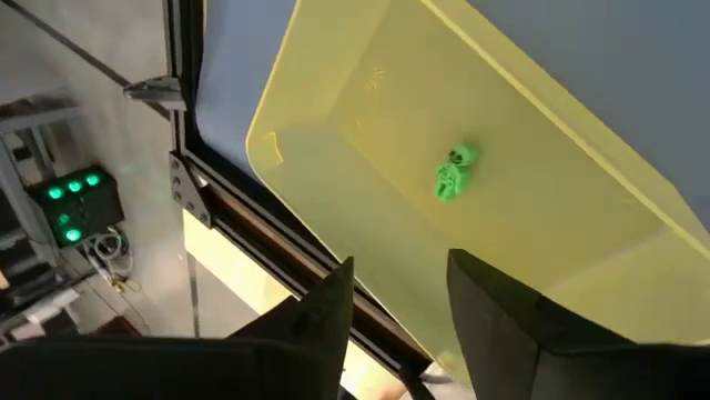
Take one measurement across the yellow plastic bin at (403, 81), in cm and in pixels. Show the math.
True size ~ 13.4 cm
Edge pixels: (383, 304), (569, 95)
Size in the image = sqrt((569 - 383)**2 + (304 - 95)**2) = 280 px
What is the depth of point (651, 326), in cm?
13.2
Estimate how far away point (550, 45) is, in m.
0.16
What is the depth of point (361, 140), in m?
0.23
